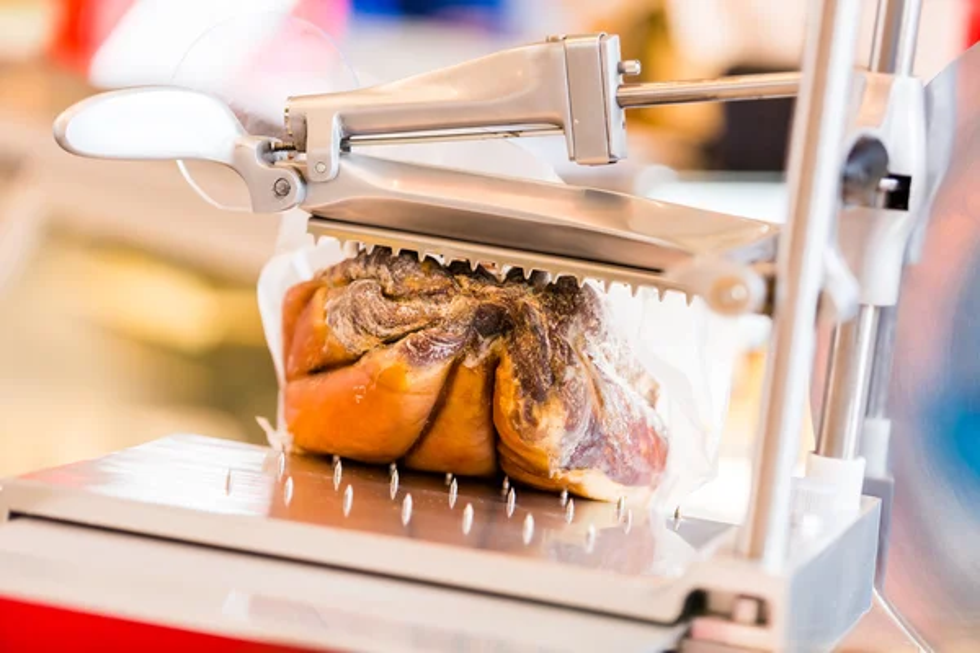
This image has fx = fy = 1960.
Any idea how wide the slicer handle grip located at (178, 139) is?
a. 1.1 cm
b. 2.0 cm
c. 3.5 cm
c

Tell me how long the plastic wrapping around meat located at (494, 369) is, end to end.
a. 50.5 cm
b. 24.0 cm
b

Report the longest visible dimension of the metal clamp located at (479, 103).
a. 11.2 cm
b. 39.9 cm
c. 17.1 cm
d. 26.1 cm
c

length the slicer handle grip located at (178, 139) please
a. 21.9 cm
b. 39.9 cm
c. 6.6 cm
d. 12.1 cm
d

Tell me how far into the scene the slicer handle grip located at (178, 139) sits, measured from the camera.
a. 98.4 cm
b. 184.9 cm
a

